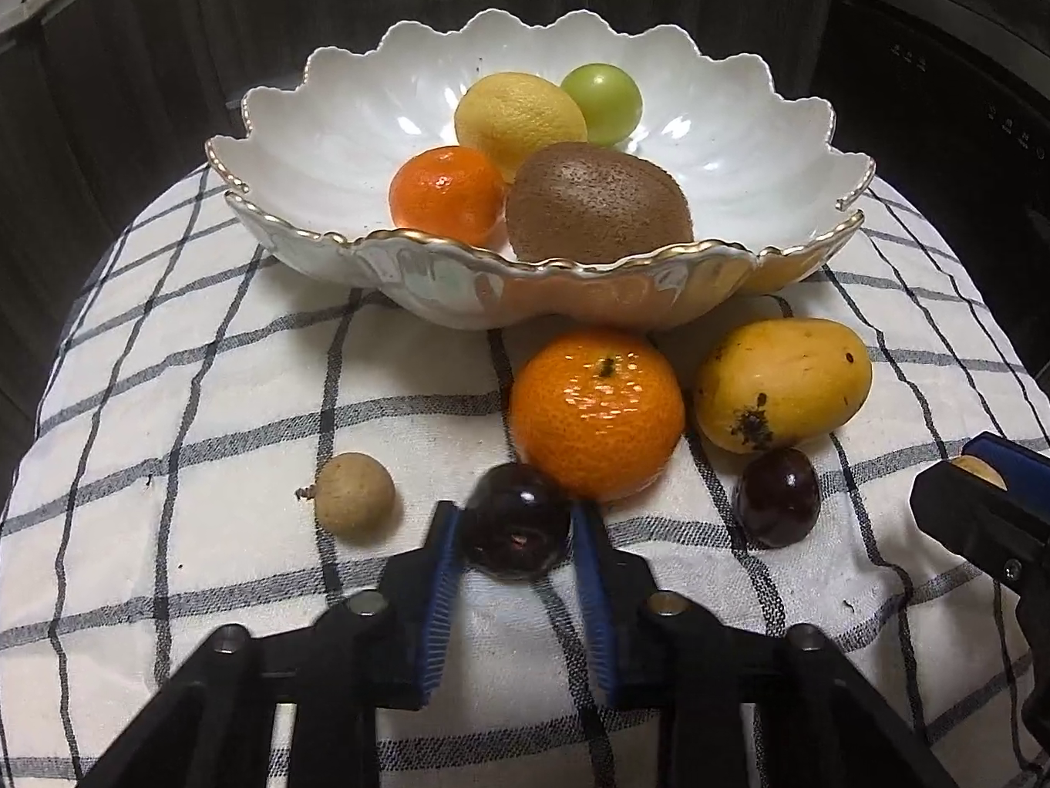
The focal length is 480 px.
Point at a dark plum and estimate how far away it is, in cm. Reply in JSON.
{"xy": [515, 520], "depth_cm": 10.9}
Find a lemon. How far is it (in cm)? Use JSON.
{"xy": [519, 122], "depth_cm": 17.5}
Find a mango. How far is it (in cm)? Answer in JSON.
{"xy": [782, 385], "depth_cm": 11.4}
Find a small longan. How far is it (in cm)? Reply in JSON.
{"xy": [355, 493], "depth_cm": 11.5}
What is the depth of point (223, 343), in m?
0.168
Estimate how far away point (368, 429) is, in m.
0.147
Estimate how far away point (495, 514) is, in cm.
10.9
